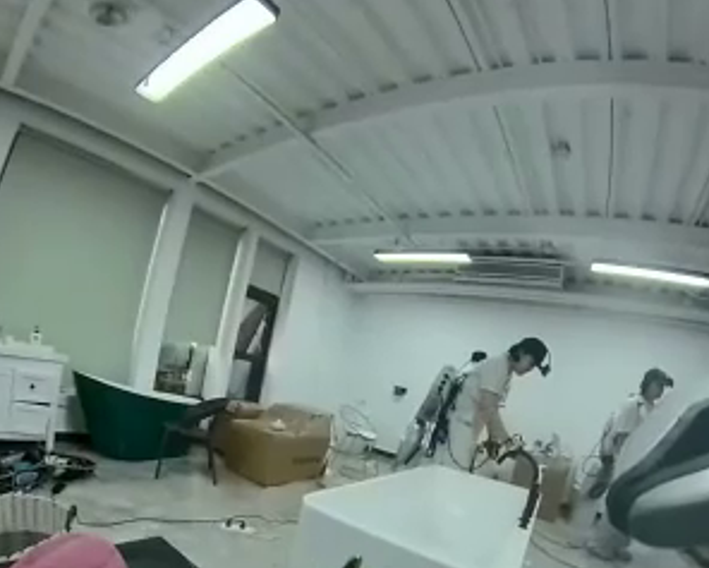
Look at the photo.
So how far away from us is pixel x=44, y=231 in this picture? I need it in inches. 103.7 inches
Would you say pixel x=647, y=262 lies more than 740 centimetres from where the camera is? no
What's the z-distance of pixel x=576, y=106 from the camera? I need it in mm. 2129 millimetres
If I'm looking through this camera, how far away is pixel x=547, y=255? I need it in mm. 4031 millimetres
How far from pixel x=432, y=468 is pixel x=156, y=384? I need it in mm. 3038 millimetres
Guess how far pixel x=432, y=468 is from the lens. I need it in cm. 212.2 centimetres
